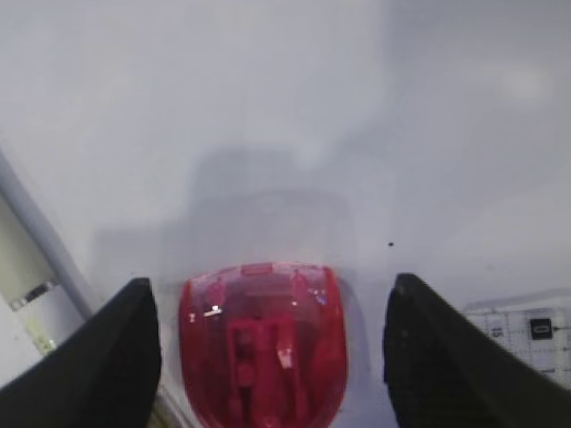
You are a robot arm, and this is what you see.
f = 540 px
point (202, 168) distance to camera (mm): 133
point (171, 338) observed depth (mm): 137
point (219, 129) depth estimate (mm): 132
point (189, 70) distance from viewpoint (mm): 131
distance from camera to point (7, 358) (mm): 136
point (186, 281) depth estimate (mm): 135
